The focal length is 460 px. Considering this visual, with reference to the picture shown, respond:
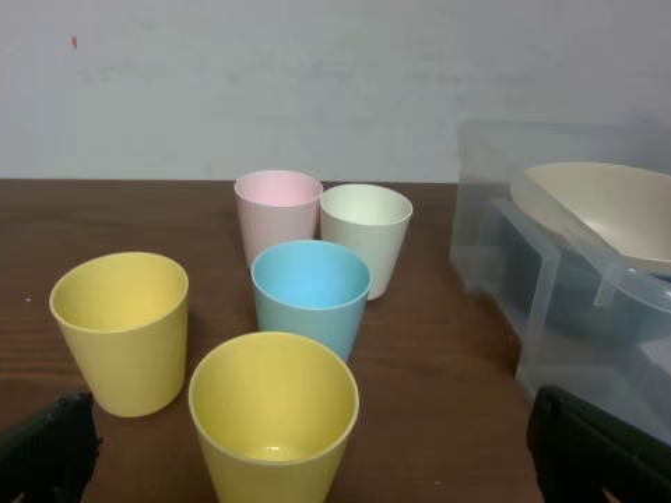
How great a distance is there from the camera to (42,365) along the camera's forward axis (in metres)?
0.31

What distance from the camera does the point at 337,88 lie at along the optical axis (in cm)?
54.4

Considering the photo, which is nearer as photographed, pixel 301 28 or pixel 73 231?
pixel 73 231

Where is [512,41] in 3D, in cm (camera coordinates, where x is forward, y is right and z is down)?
(54.0, 20.5, -24.5)

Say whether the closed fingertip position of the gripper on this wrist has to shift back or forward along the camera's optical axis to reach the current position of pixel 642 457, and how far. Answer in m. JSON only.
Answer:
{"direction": "back", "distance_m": 0.032}

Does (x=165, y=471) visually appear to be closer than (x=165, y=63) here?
Yes

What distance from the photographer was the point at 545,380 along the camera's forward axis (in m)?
0.32

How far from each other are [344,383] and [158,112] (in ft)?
1.47

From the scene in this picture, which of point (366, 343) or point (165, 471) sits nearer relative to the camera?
point (165, 471)

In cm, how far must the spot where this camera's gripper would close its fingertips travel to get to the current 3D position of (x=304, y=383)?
15.1

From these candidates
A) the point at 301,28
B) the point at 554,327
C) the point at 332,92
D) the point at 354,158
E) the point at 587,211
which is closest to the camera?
the point at 554,327

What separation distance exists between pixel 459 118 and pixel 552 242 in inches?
12.78

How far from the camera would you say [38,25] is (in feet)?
1.53

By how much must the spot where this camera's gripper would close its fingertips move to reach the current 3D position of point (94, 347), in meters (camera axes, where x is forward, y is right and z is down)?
(0.135, -0.119, 0.016)

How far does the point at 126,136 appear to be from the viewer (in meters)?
0.54

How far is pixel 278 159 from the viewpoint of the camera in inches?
22.97

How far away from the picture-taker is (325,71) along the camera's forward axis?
0.53m

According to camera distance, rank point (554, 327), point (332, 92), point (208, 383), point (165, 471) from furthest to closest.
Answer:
point (332, 92) > point (554, 327) > point (165, 471) > point (208, 383)

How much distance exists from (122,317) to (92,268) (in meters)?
0.04

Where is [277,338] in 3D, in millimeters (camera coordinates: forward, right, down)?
(234, -30, 45)

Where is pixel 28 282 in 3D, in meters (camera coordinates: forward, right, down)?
(0.383, -0.273, 0.028)

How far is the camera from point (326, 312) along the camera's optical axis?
0.855ft

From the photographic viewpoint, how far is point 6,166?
1.784 feet

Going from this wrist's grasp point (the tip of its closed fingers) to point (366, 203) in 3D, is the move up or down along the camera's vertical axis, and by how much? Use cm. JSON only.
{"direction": "up", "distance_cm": 7.6}

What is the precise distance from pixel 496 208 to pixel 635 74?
0.36 meters

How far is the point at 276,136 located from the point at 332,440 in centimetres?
42.2

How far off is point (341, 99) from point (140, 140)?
0.832 ft
